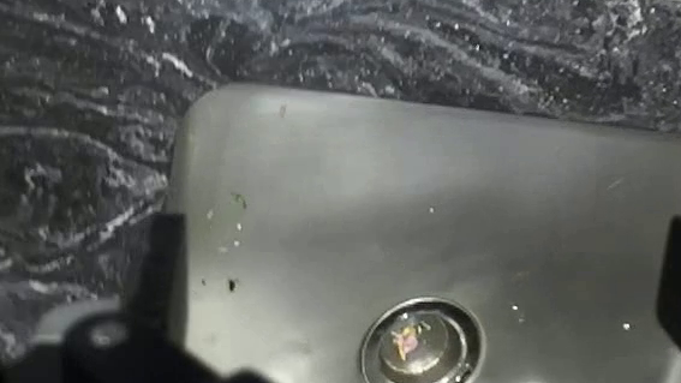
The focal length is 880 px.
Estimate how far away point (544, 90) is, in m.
0.559
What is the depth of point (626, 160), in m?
0.749
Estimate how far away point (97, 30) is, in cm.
50.2
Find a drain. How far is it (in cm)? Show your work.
Pixel: (423, 342)
Endpoints: (360, 355), (482, 355)
Apparent size = 482 - 360 = 122 px
Physical size ~ 11.6 cm
Distance = focal length * physical size / apparent size = 880 * 11.6 / 122 = 83.7 cm
